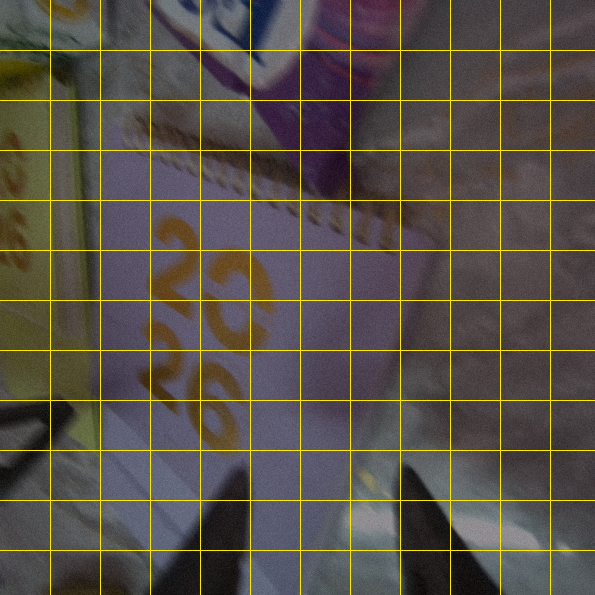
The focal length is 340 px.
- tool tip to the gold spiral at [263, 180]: 0.09 m
